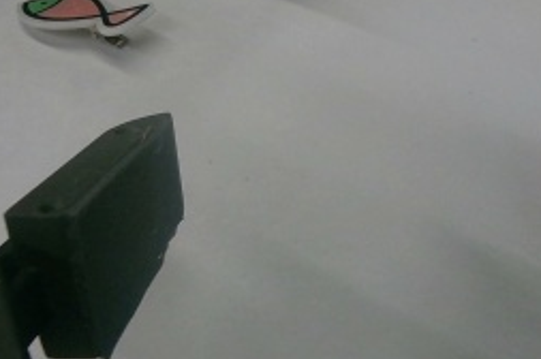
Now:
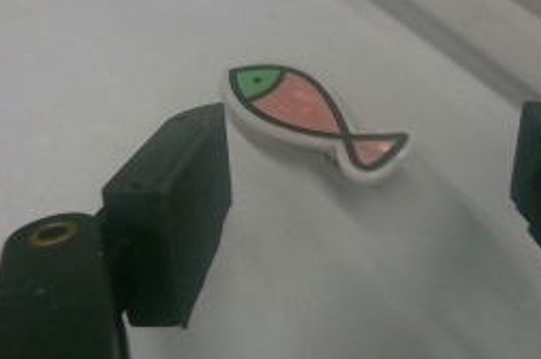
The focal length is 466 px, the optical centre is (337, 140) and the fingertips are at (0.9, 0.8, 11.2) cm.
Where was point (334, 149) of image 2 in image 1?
[95, 25]
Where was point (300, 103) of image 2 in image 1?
[74, 7]
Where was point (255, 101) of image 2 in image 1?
[40, 13]
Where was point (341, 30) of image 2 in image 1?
out of view
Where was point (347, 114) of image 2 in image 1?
[107, 4]
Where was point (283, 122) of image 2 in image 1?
[58, 18]
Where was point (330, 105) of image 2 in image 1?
[96, 3]
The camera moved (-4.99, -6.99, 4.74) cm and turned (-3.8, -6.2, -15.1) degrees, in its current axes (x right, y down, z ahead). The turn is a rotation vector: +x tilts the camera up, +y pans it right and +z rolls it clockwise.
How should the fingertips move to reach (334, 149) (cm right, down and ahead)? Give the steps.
Same point in image 1: (95, 25)
Lens distortion: small
Corrected for the turn = (95, 25) rotated by (3.8, 6.2, 15.1) degrees = (191, -54)
Disparity in y = -54 - 149 = -203 px
Pixels from centre = -54 - 140 = -194 px
Depth = (focal length · move down - pixels from centre · move ahead) / disparity = (466 · (-6.99) - (-194) · 4.74) / (-203) = (-3257.34 - (-919.56)) / (-203) = -2337.78 / (-203) = 11.5 cm
Right of the camera = (x - centre x) · depth / focal length = (334 - 337) · 11.5 / 466 = -0.1 cm
Down from the camera = (y - centre y) · depth / focal length = (149 - 140) · 11.5 / 466 = 0.2 cm
From the fingertips = (right, down, depth) - fingertips = (-0.1, 0.2, 11.5) - (0.9, 0.8, 11.2) = (-1.0, -0.6, 0.3) cm
Would the fingertips close on that exact spot? yes
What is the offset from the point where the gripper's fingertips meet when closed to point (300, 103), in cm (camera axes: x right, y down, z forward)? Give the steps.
Same point in image 1: (74, 7)
Lens distortion: small
Corrected for the turn = (74, 7) rotated by (3.8, 6.2, 15.1) degrees = (176, -76)
Disparity in y = -76 - 103 = -179 px
Pixels from centre = -76 - 140 = -216 px
Depth = (focal length · move down - pixels from centre · move ahead) / disparity = (466 · (-6.99) - (-216) · 4.74) / (-179) = (-3257.34 - (-1023.84)) / (-179) = -2233.5 / (-179) = 12.5 cm
Right of the camera = (x - centre x) · depth / focal length = (300 - 337) · 12.5 / 466 = -1.0 cm
Down from the camera = (y - centre y) · depth / focal length = (103 - 140) · 12.5 / 466 = -1.0 cm
From the fingertips = (right, down, depth) - fingertips = (-1.0, -1.0, 12.5) - (0.9, 0.8, 11.2) = (-1.9, -1.8, 1.3) cm
Would the fingertips close on that exact spot? no
